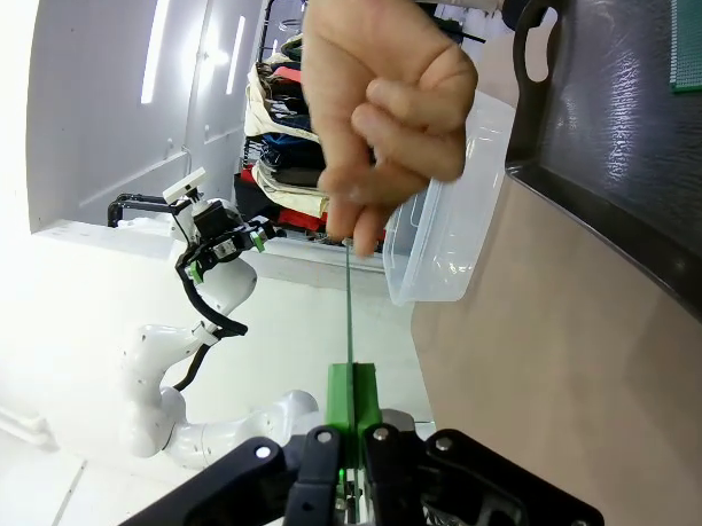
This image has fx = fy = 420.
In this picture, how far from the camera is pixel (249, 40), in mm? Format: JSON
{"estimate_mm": 5386}

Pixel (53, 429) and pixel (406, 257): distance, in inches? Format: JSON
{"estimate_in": 123.5}

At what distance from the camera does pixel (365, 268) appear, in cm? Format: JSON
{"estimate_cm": 213.3}

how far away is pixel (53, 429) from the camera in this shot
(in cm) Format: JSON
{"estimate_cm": 237.1}

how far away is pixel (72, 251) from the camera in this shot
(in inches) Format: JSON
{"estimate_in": 70.3}

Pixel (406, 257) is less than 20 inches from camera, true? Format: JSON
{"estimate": false}

